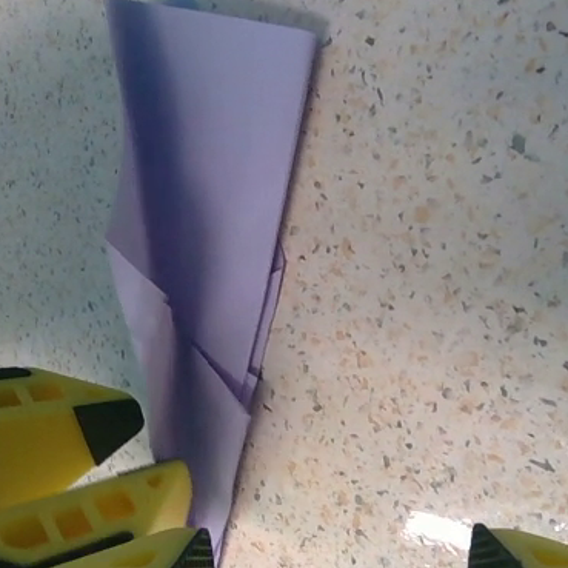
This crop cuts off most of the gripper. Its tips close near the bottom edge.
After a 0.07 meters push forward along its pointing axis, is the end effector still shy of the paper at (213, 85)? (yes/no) Yes
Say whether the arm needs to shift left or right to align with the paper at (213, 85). Left for the paper at (213, 85).
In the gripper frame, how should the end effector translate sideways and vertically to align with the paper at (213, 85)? The gripper should go 0.039 meters to the left and 0.059 meters up.
